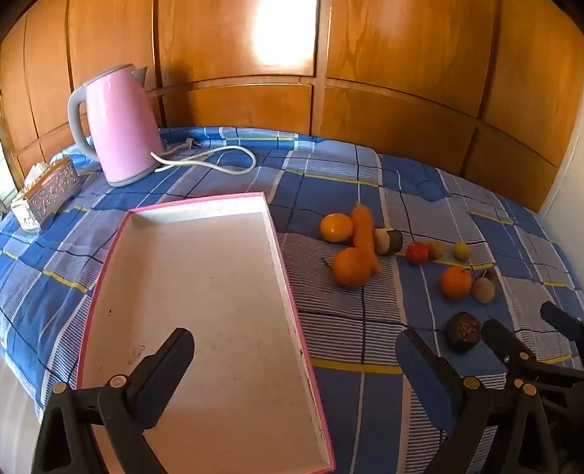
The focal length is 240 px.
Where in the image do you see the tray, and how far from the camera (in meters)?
[277,261], 0.232 meters

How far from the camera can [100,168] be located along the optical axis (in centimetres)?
48.5

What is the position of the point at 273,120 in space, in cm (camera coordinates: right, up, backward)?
(-4.1, 26.7, -50.5)

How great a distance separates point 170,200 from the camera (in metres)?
0.35

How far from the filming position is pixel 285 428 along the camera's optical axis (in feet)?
0.44

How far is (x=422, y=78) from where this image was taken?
14.92 inches

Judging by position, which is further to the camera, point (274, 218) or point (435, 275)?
point (274, 218)

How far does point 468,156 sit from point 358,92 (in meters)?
0.32

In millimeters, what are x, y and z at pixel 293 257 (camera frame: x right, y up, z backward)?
(2, -22, -268)

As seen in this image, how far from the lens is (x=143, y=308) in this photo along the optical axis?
0.650 feet

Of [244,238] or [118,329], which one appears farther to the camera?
[244,238]

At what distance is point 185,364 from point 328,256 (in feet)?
0.69

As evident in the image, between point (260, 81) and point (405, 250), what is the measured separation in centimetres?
44.9

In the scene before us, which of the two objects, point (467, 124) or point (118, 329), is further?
point (467, 124)

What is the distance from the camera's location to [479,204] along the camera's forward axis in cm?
40.0

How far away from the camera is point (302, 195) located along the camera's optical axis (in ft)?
1.19

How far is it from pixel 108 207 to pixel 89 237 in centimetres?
7.8

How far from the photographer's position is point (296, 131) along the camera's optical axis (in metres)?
0.52
